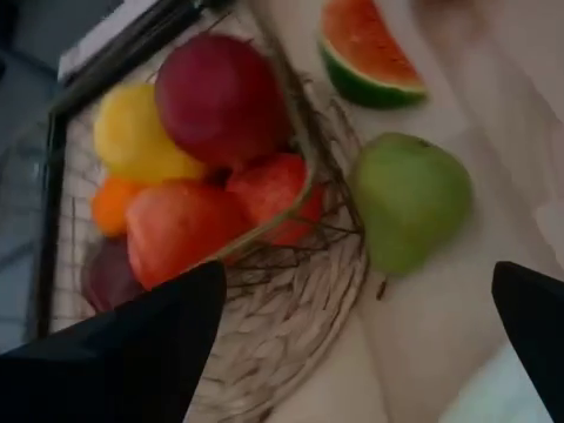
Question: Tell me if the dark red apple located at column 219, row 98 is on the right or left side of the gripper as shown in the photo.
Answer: left

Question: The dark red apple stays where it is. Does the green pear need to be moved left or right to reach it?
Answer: left

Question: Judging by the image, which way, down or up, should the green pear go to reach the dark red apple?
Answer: up

